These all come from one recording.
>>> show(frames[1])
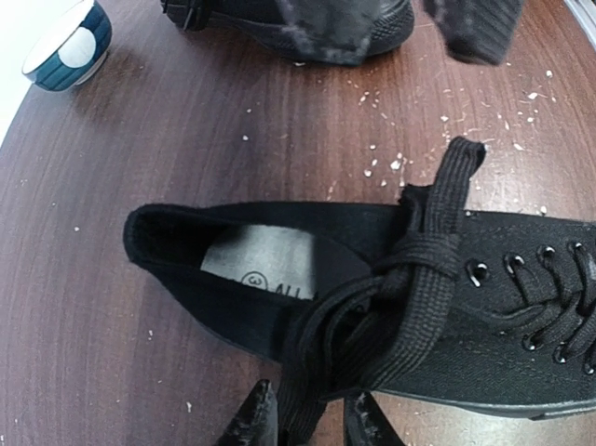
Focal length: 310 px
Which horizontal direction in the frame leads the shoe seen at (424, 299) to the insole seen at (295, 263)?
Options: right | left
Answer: left
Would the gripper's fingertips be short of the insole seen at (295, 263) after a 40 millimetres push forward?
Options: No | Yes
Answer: Yes
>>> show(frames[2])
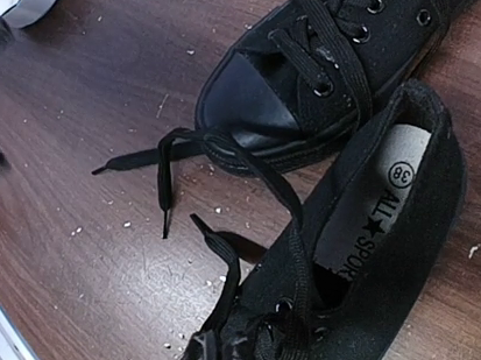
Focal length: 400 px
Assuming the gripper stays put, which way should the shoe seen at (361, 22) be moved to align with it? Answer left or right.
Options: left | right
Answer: left
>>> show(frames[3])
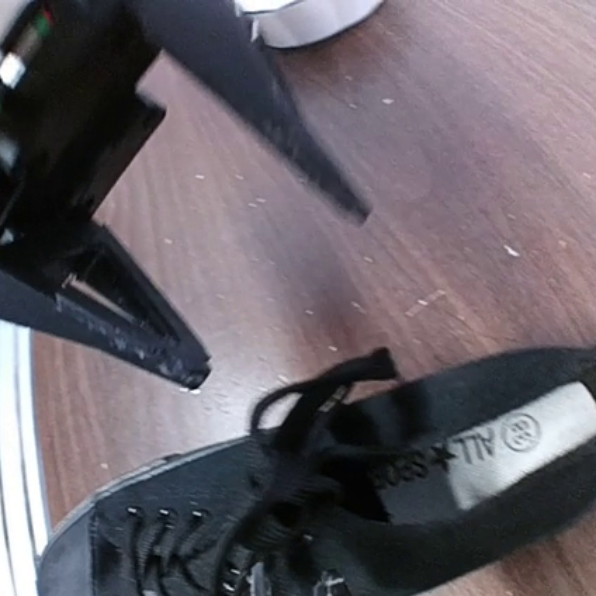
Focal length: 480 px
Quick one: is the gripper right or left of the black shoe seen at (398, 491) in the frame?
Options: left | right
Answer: left
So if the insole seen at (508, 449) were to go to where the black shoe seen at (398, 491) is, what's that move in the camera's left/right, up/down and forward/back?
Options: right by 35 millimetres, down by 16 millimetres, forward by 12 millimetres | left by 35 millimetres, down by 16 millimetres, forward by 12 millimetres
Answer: left by 35 millimetres, down by 16 millimetres, forward by 12 millimetres
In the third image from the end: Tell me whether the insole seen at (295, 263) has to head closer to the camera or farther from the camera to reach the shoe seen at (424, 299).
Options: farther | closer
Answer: closer
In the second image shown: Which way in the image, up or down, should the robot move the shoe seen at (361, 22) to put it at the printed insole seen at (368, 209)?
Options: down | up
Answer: down
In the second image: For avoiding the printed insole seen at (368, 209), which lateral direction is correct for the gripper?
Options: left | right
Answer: left
